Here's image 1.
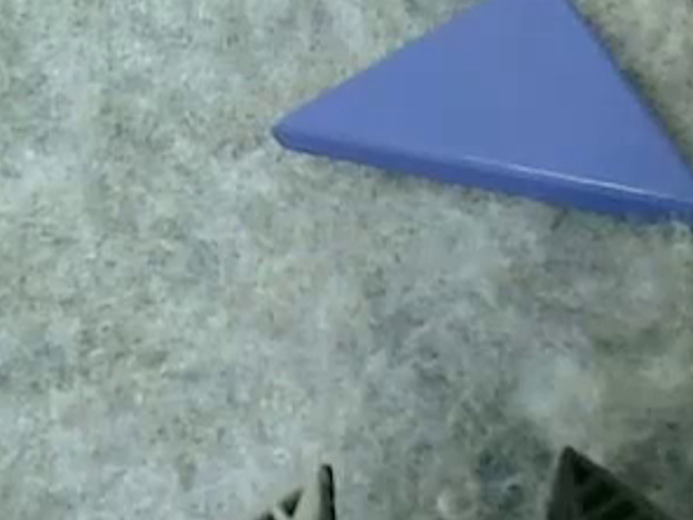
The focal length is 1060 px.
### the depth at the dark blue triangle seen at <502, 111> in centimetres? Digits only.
16.2

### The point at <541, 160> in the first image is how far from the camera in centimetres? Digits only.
15.7

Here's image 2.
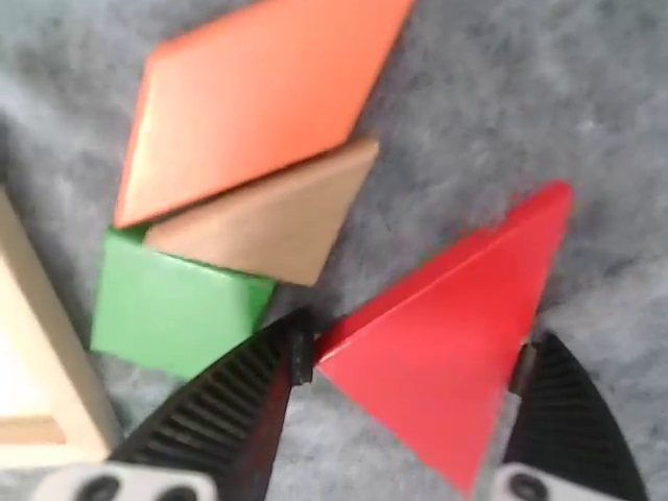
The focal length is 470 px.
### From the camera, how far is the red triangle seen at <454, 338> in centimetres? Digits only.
10.5

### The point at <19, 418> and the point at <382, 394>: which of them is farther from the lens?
point at <19, 418>

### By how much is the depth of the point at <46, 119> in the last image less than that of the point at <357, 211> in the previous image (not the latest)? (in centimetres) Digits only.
7.8

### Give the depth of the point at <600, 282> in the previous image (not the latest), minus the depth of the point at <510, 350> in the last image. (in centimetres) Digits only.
5.0

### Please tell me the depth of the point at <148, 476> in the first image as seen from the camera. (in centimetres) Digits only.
16.3

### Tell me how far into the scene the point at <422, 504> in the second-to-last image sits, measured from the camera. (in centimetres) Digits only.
15.4

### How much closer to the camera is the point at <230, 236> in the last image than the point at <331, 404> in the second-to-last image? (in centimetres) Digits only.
6.6

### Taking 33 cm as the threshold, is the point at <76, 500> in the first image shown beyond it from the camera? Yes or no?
No.

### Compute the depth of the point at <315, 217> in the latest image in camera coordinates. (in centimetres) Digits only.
9.2

